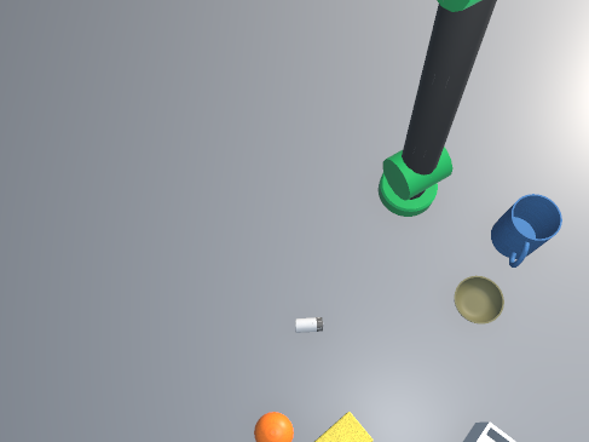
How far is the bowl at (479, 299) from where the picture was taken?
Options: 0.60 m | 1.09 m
1.09 m
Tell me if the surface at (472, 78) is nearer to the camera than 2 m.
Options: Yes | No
Yes
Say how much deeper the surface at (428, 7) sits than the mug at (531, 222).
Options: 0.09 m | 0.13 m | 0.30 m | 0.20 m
0.20 m
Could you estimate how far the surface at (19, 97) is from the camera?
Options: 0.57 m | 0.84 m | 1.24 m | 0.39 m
1.24 m
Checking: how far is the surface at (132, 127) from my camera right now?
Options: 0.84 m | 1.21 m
1.21 m
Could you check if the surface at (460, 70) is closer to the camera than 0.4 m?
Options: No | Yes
No
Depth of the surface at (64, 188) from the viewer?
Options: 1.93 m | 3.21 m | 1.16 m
1.16 m
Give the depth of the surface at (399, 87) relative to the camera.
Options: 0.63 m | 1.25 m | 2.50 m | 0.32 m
1.25 m
